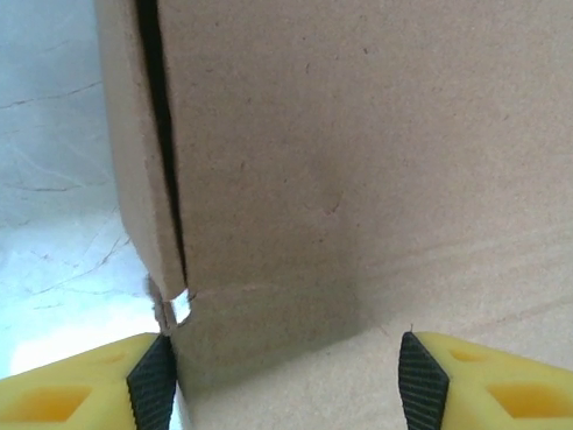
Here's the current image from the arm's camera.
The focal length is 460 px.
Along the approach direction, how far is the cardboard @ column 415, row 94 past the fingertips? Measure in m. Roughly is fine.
0.05 metres
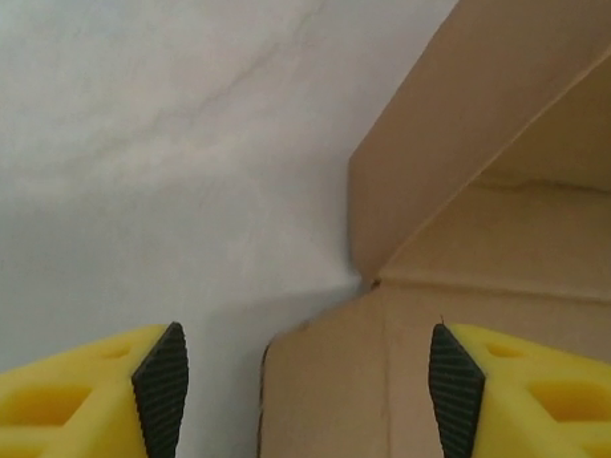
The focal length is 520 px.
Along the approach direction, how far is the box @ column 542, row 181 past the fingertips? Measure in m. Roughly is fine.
0.13 metres
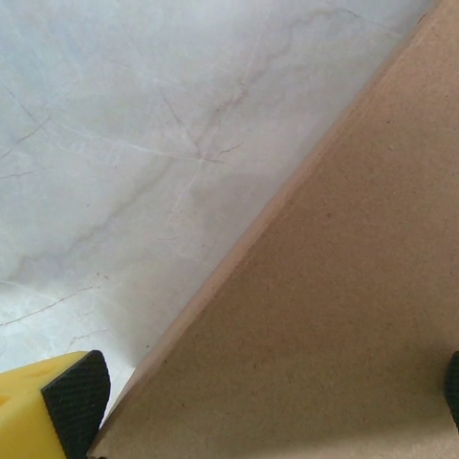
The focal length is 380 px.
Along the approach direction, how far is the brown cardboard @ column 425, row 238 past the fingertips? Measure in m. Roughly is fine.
0.02 metres
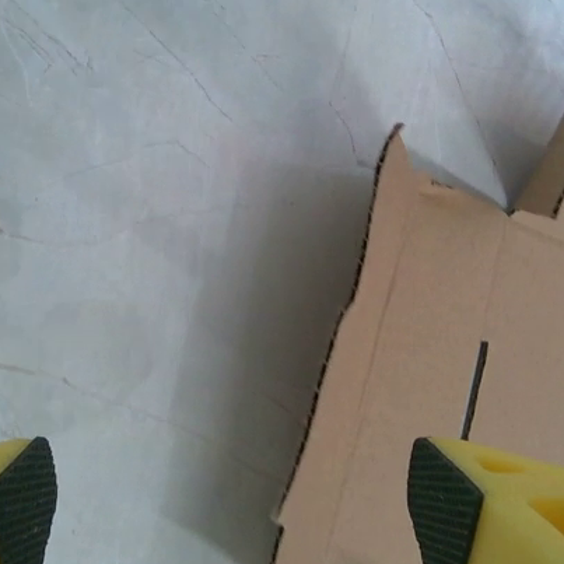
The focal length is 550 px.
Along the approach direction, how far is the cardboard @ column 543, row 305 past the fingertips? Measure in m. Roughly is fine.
0.13 metres
